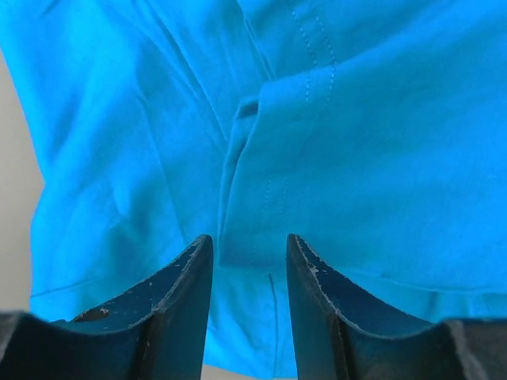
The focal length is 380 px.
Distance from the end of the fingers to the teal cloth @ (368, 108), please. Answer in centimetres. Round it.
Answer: 7 centimetres.
